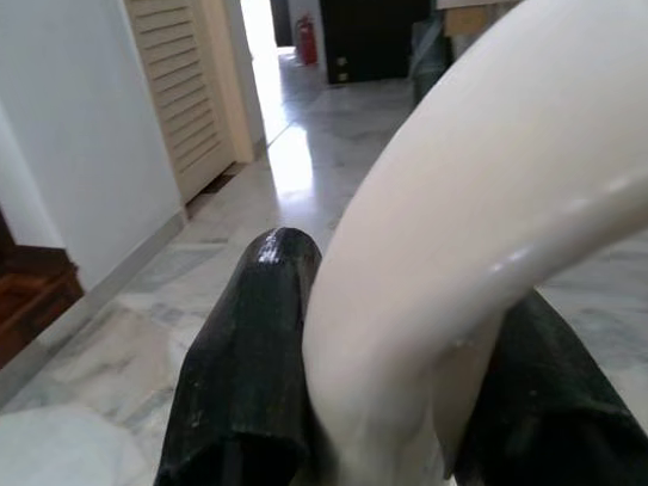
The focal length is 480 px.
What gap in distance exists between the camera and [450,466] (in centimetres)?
6.8

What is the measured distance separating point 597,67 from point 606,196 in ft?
0.052

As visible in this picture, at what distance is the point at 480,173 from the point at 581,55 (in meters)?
0.018

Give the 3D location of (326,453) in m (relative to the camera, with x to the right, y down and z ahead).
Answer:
(0.000, 0.027, 0.062)

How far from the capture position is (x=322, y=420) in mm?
61

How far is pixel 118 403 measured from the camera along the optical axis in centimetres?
109.3

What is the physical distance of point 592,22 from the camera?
6.1 cm

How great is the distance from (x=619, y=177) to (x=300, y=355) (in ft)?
0.144

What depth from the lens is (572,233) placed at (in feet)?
0.194

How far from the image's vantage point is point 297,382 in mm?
61

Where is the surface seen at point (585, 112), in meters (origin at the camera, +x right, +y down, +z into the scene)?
(0.031, -0.015, 0.059)

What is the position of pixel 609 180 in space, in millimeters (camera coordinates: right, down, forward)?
(33, -7, 57)

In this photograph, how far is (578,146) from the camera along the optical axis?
0.058m

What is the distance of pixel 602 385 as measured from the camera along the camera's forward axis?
0.233ft

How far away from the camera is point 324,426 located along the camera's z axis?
61mm
